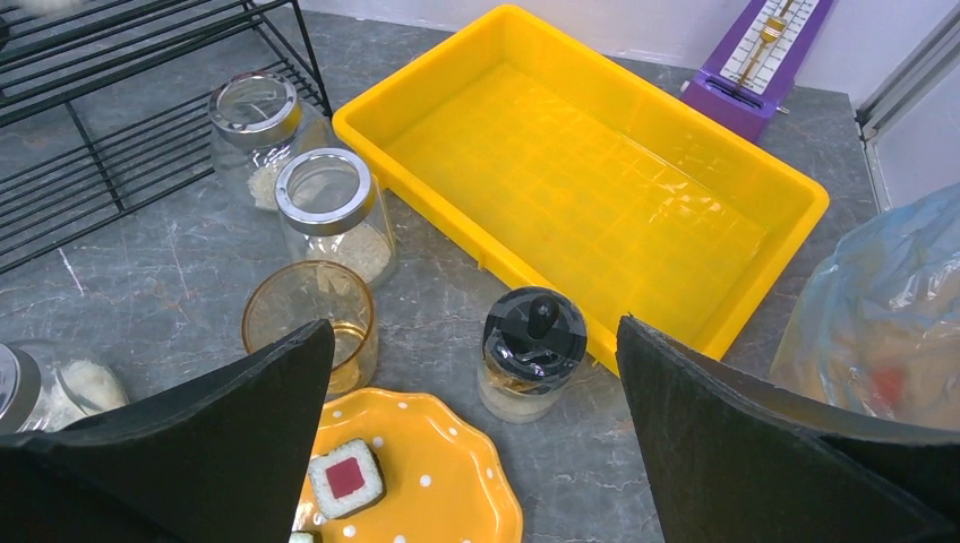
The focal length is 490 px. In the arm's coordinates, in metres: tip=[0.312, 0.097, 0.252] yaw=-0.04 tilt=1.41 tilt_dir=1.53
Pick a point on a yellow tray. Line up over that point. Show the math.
Yellow tray: pixel (601, 195)
Going straight down, the gripper lands at: (467, 459)
Offset right in the picture ≈ 0.127 m
Offset up in the picture ≈ 0.244 m
Picture right, in the arm's axes = (cos(yaw), sin(yaw)) = (cos(-0.04), sin(-0.04)) = (0.999, -0.040)
Picture up, in the arm's axes = (-sin(yaw), cos(yaw)) = (0.040, 0.999)
Move = offset right × picture right + offset up × picture up = 0.127 × (0.999, -0.040) + 0.244 × (0.040, 0.999) = (0.137, 0.239) m
Target = tip + move = (0.312, 0.097) + (0.137, 0.239) = (0.449, 0.336) m
Length of the move = √(0.137² + 0.239²) = 0.275 m
Lined up before the move (within 0.02 m)? 0.275 ≥ 0.02, so no
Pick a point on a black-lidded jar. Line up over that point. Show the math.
Black-lidded jar: pixel (534, 330)
Going straight down, the gripper lands at: (467, 459)
Offset right in the picture ≈ 0.038 m
Offset up in the picture ≈ 0.054 m
Picture right, in the arm's axes = (cos(yaw), sin(yaw)) = (cos(-0.04), sin(-0.04)) = (0.999, -0.040)
Picture up, in the arm's axes = (-sin(yaw), cos(yaw)) = (0.040, 0.999)
Move = offset right × picture right + offset up × picture up = 0.038 × (0.999, -0.040) + 0.054 × (0.040, 0.999) = (0.040, 0.052) m
Target = tip + move = (0.312, 0.097) + (0.040, 0.052) = (0.352, 0.149) m
Length of the move = √(0.040² + 0.052²) = 0.066 m
Lined up before the move (within 0.02 m)? 0.066 ≥ 0.02, so no
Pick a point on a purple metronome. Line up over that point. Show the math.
Purple metronome: pixel (742, 84)
Going straight down, the gripper lands at: (467, 459)
Offset right in the picture ≈ 0.251 m
Offset up in the picture ≈ 0.318 m
Picture right, in the arm's axes = (cos(yaw), sin(yaw)) = (cos(-0.04), sin(-0.04)) = (0.999, -0.040)
Picture up, in the arm's axes = (-sin(yaw), cos(yaw)) = (0.040, 0.999)
Move = offset right × picture right + offset up × picture up = 0.251 × (0.999, -0.040) + 0.318 × (0.040, 0.999) = (0.263, 0.308) m
Target = tip + move = (0.312, 0.097) + (0.263, 0.308) = (0.575, 0.405) m
Length of the move = √(0.263² + 0.308²) = 0.405 m
Lined up before the move (within 0.02 m)? 0.405 ≥ 0.02, so no
